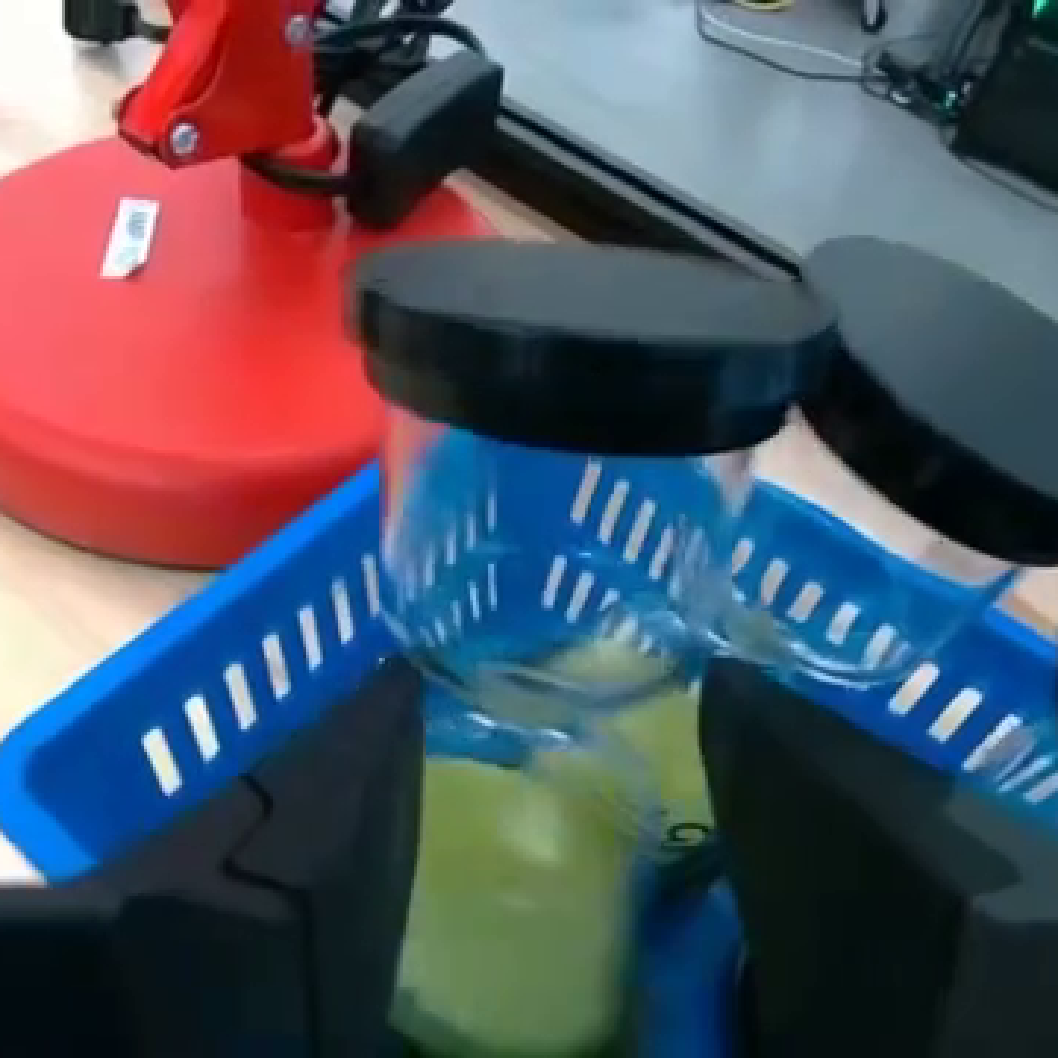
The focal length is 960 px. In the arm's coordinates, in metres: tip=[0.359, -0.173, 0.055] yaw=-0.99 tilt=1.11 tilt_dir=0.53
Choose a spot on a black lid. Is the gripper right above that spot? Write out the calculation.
Black lid: pixel (586, 354)
Where the gripper would land: (566, 696)
Offset right in the picture ~ -0.006 m (measured in the arm's xy plane; from this camera angle, the point appears right of the landing spot)
Offset up in the picture ~ 0.000 m
Picture right, in the arm's axes = (cos(yaw), sin(yaw)) = (cos(-0.99), sin(-0.99)) = (0.549, -0.836)
Picture up, in the arm's axes = (-sin(yaw), cos(yaw)) = (0.836, 0.549)
Move = offset right * picture right + offset up * picture up = -0.006 * (0.549, -0.836) + 0.000 * (0.836, 0.549) = (-0.003, 0.005) m
New position = tip + move = (0.359, -0.173) + (-0.003, 0.005) = (0.356, -0.168) m
Length of the move = sqrt((-0.003)**2 + 0.005**2) = 0.006 m
Lined up (within 0.02 m)? 0.006 < 0.02, so yes
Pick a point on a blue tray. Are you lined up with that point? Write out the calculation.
Blue tray: pixel (210, 721)
Where the gripper would land: (566, 696)
Offset right in the picture ~ -0.044 m
Offset up in the picture ~ 0.010 m (measured in the arm's xy plane; from this camera angle, the point appears below the landing spot)
Picture right, in the arm's axes = (cos(yaw), sin(yaw)) = (cos(-0.99), sin(-0.99)) = (0.549, -0.836)
Picture up, in the arm's axes = (-sin(yaw), cos(yaw)) = (0.836, 0.549)
Move = offset right * picture right + offset up * picture up = -0.044 * (0.549, -0.836) + 0.010 * (0.836, 0.549) = (-0.016, 0.042) m
New position = tip + move = (0.359, -0.173) + (-0.016, 0.042) = (0.343, -0.131) m
Length of the move = sqrt((-0.016)**2 + 0.042**2) = 0.045 m
Lined up (within 0.02 m)? 0.045 >= 0.02, so no
